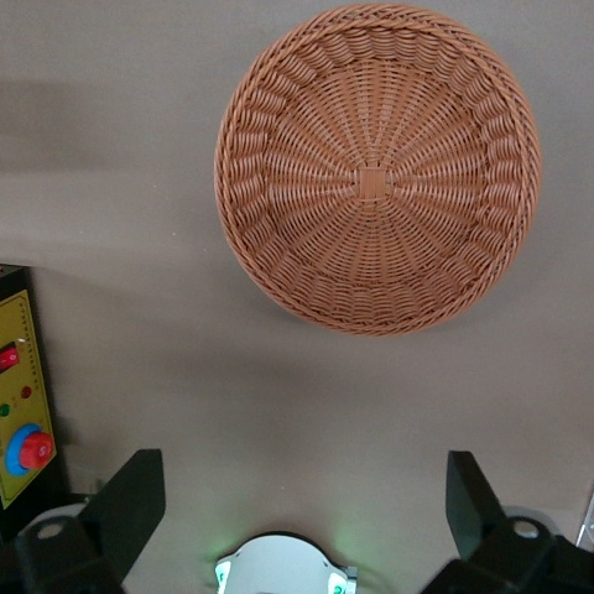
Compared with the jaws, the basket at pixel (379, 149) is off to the right.
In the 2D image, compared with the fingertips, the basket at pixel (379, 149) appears higher.
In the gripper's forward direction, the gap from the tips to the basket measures 32.4 cm.
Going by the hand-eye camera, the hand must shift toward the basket up.
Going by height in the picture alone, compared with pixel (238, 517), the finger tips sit higher.
